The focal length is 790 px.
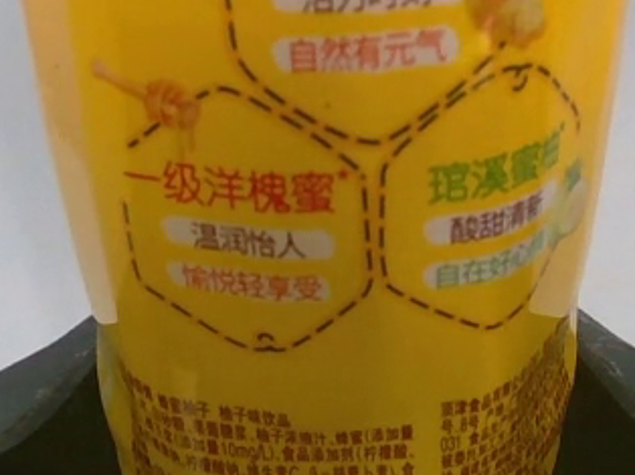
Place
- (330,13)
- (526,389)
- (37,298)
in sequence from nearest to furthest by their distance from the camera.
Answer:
(330,13) → (526,389) → (37,298)

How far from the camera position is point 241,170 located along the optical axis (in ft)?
0.21

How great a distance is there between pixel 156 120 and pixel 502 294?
3.3 centimetres

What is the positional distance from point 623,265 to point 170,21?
220 millimetres

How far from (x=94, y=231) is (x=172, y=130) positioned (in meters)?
0.01

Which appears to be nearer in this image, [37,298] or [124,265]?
[124,265]

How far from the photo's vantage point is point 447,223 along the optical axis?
0.213ft

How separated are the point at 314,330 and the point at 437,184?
0.056ft

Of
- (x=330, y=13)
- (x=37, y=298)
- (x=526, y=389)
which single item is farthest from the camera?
(x=37, y=298)

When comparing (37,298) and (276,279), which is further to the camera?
(37,298)

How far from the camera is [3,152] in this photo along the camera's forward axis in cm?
36.1

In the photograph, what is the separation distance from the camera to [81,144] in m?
0.07

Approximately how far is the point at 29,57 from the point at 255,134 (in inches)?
13.03

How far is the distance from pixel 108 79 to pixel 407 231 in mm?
27

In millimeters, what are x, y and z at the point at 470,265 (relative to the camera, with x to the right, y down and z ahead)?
(13, 2, 67)

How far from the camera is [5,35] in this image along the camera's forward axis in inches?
14.44

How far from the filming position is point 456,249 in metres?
0.07

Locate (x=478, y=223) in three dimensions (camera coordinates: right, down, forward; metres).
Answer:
(0.013, -0.001, 0.065)

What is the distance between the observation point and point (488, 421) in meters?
0.08

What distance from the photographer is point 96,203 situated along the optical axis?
0.07 metres

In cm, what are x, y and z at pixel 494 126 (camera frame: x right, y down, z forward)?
(1.4, -0.9, 6.2)

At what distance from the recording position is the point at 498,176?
0.06 metres

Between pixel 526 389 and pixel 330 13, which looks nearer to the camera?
pixel 330 13
